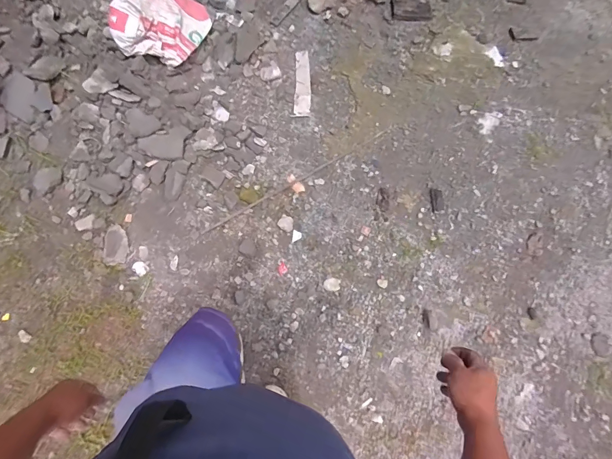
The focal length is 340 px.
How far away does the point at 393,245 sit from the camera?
158.1 cm

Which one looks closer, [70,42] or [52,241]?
[52,241]

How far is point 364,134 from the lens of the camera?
70.07 inches

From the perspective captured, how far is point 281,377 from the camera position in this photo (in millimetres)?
1328

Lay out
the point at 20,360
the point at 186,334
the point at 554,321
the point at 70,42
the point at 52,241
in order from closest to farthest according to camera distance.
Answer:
the point at 186,334
the point at 20,360
the point at 52,241
the point at 554,321
the point at 70,42

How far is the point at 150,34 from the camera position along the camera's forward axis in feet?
5.653

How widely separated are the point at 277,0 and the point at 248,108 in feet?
2.980

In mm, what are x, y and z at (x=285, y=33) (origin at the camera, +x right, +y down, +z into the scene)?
(-131, -1172, 2051)

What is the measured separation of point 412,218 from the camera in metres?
1.645

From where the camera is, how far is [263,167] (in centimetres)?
167.0

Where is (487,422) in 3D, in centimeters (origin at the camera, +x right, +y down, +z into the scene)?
(23.3, 25.1, 46.5)

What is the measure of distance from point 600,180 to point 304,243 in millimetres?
1628

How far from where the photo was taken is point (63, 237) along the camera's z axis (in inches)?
55.83

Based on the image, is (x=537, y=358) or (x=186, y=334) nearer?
(x=186, y=334)

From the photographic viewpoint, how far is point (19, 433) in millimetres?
417

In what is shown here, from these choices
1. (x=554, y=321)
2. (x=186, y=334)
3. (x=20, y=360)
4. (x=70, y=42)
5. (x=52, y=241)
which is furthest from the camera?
(x=70, y=42)

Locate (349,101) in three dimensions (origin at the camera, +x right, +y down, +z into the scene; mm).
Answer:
(228, -690, 1876)

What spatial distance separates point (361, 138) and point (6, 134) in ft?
5.666

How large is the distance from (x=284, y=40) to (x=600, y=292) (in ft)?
6.882

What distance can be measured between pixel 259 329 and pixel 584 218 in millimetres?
1709

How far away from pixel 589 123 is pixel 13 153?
3002 mm

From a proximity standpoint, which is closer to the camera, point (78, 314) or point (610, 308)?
point (78, 314)

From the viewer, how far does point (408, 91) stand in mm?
1905
